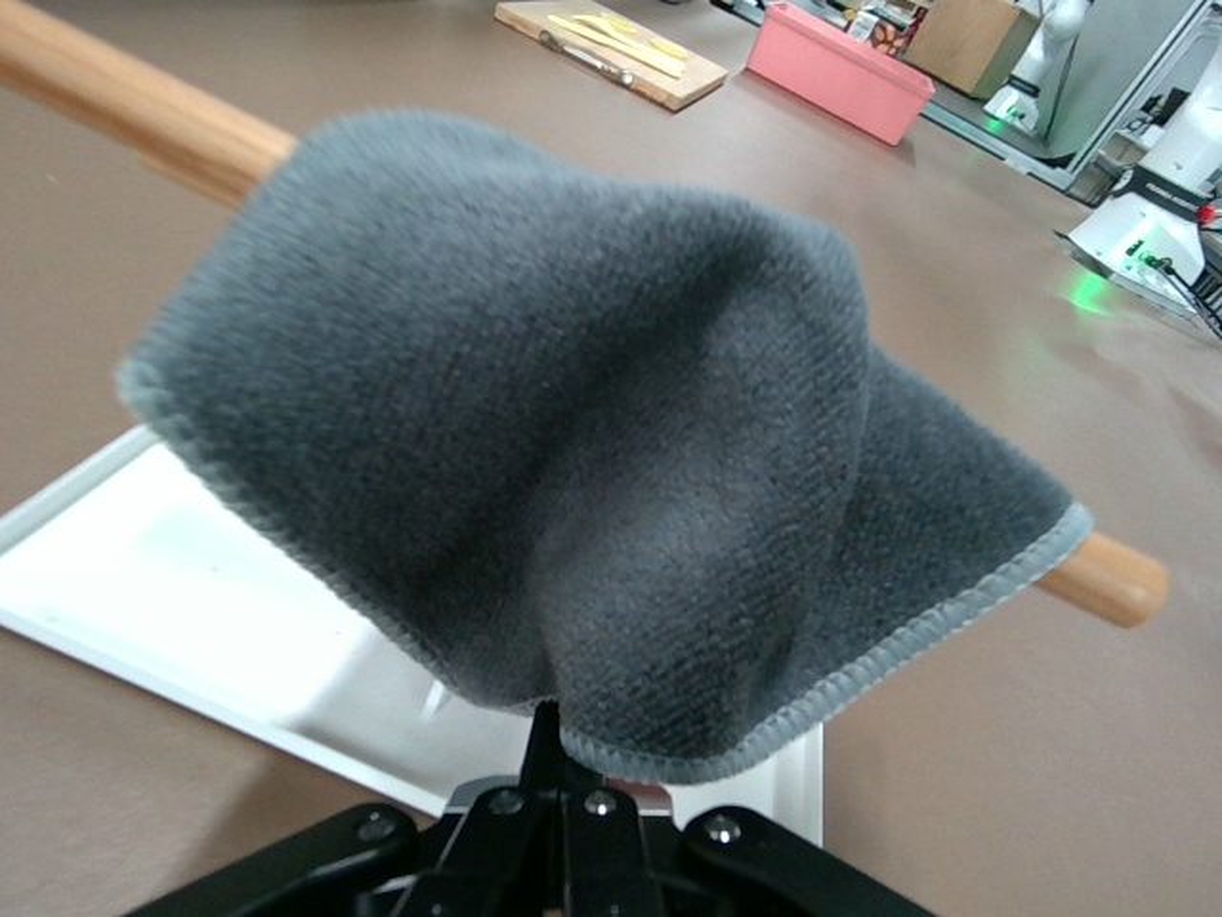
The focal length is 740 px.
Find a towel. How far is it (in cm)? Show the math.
Location: (579, 425)
Edge pixels: (283, 165), (896, 668)
Size in pixels = sqrt((896 - 283)**2 + (668 - 165)**2) = 793 px
True size ~ 12.3 cm
Depth = focal length * true size / size in pixels = 740 * 12.3 / 793 = 11.5 cm
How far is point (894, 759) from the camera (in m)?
0.26
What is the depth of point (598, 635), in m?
0.11
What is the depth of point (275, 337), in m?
0.10
